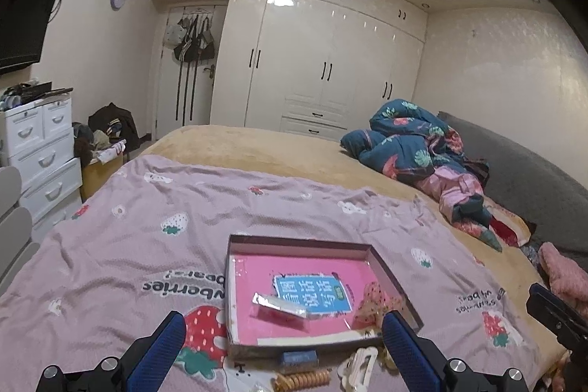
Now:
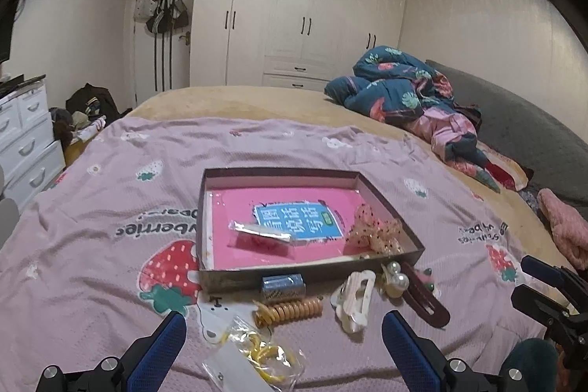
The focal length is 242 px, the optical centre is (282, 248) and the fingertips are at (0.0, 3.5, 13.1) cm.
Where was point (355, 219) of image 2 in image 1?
[365, 296]
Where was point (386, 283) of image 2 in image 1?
[386, 357]
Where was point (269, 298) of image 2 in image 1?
[287, 369]
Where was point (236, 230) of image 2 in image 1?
[259, 304]
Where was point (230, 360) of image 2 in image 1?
out of view
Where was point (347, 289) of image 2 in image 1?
[353, 364]
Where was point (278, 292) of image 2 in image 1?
[295, 365]
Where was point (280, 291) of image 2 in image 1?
[297, 365]
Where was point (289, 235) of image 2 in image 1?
[305, 311]
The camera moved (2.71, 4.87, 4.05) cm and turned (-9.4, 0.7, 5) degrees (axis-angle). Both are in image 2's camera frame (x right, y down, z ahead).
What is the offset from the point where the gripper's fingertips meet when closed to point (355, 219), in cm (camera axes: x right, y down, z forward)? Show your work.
In image 1: (365, 296)
Lens distortion: too large to triangulate
Depth: about 35.5 cm
Right of the camera: about 11.2 cm
Down from the camera: about -4.4 cm
From the fingertips = (right, down, depth) - fingertips = (11.2, -4.4, 35.5) - (0.0, 3.5, 13.1) = (11.2, -7.9, 22.4) cm
Between the fingers? no
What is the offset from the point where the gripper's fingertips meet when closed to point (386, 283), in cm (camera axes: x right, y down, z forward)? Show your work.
In image 1: (386, 357)
Lens distortion: too large to triangulate
Depth: about 28.1 cm
Right of the camera: about 13.0 cm
Down from the camera: about 4.4 cm
From the fingertips = (right, down, depth) - fingertips = (13.0, 4.4, 28.1) - (0.0, 3.5, 13.1) = (13.0, 0.9, 15.0) cm
Between the fingers? no
